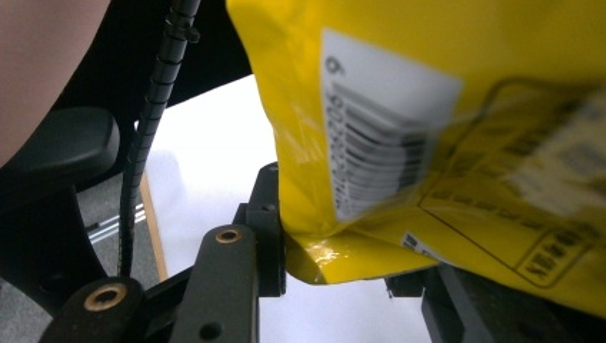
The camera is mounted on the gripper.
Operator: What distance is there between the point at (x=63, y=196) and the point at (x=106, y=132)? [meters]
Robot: About 0.063 meters, straight-line.
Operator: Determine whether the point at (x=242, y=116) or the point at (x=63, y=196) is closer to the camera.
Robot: The point at (x=63, y=196) is closer.
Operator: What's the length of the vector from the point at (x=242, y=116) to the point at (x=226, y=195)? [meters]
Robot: I get 0.106 meters.
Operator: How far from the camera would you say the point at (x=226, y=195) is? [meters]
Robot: Maybe 0.258 meters.
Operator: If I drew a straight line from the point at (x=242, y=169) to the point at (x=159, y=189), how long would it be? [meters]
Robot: I'd say 0.077 meters.
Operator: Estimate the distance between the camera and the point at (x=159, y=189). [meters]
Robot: 0.277 meters, roughly.
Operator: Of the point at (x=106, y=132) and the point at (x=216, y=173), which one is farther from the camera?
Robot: The point at (x=216, y=173) is farther.
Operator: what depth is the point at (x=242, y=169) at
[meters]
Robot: 0.275 meters from the camera.
